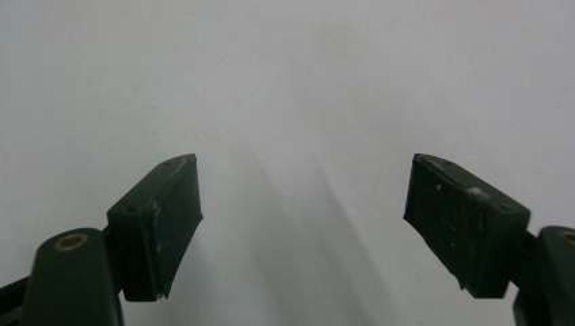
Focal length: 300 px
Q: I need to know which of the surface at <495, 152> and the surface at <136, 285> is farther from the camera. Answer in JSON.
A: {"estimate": "surface at <495, 152>"}
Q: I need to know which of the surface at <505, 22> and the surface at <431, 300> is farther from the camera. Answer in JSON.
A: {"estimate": "surface at <505, 22>"}
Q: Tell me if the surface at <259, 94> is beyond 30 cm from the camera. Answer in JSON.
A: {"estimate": false}
